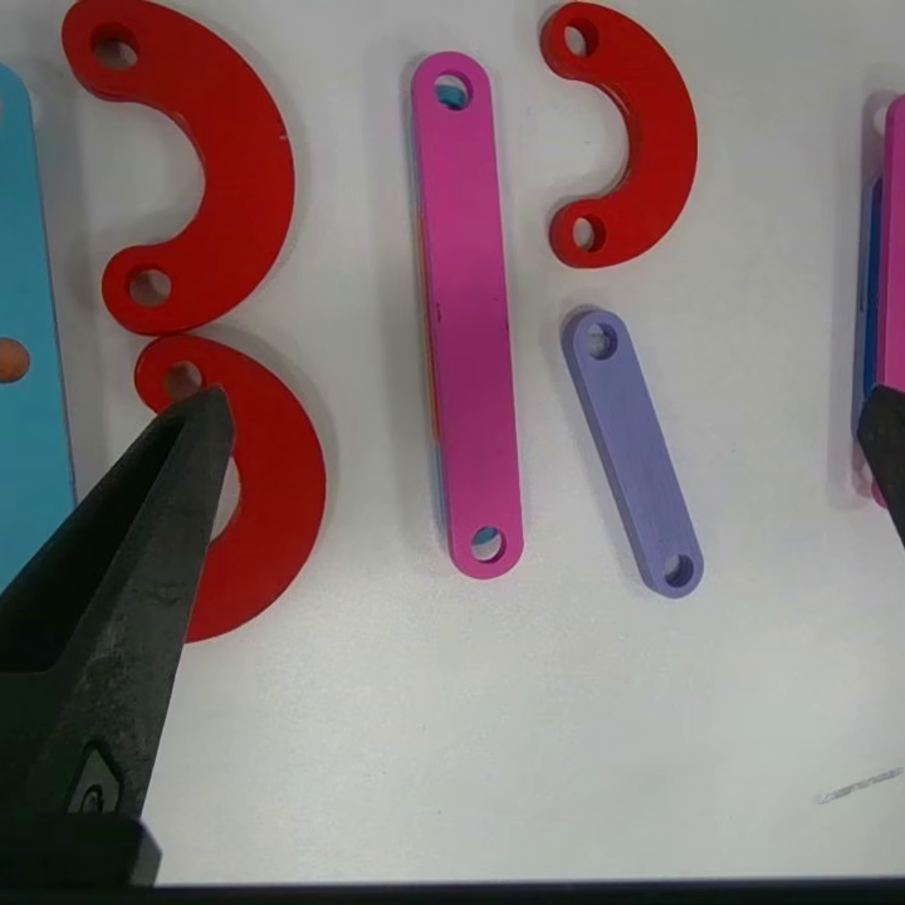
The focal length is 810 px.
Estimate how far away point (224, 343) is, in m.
0.193
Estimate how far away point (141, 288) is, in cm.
18.2
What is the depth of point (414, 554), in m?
0.214
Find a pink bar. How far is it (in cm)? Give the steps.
Location: (454, 133)
Opposite edges: (449, 53), (486, 578)
Size in the image = √((486 - 449)² + (578 - 53)²) = 526 px
Real size ≈ 13.2 cm
Distance = focal length × real size / size in the image = 810 × 13.2 / 526 = 20.3 cm
